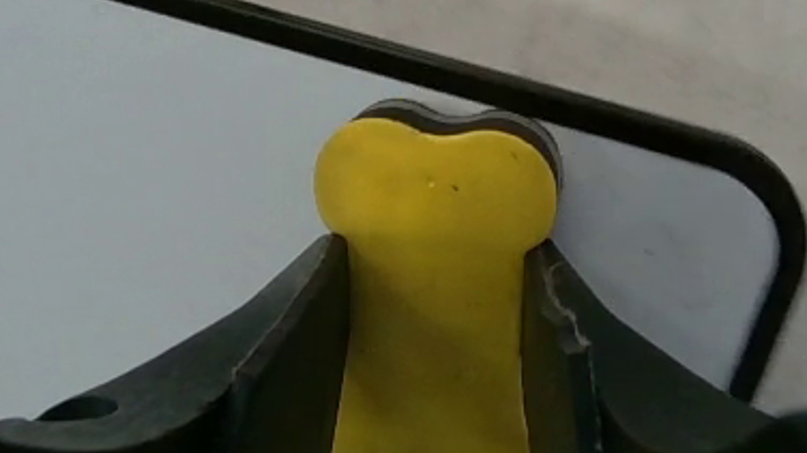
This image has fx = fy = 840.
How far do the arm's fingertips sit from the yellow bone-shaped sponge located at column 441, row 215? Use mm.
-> 15 mm
